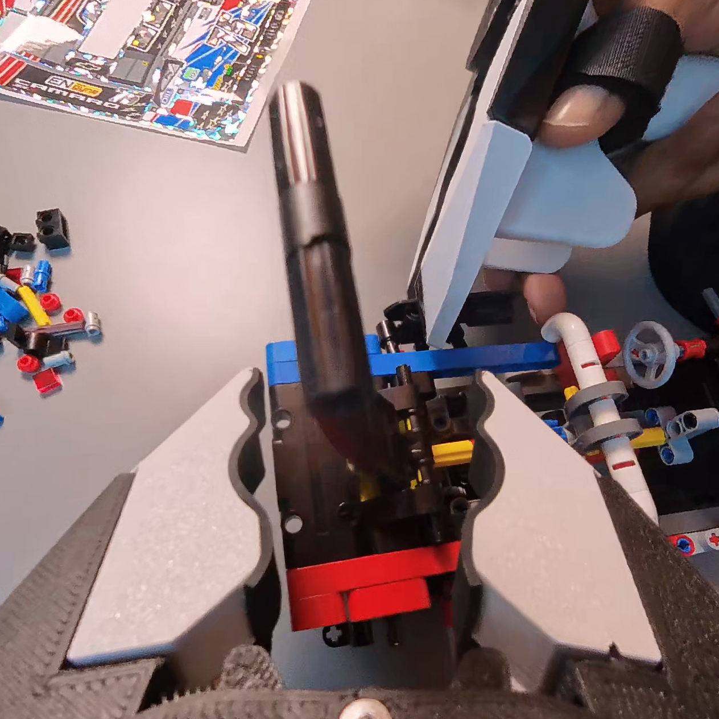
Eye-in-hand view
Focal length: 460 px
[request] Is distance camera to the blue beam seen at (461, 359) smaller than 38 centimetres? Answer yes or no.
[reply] Yes
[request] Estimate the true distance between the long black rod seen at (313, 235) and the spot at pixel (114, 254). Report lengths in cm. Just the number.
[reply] 19.1
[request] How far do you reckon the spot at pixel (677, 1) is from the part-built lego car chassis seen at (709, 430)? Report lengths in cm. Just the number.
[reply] 12.8
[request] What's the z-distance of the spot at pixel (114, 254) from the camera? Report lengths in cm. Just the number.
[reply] 22.8
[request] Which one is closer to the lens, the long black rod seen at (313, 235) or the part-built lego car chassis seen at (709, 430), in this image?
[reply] long black rod
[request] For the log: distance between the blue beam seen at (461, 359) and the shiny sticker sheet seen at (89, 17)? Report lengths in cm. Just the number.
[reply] 31.7
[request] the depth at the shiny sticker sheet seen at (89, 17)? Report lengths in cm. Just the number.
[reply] 30.5
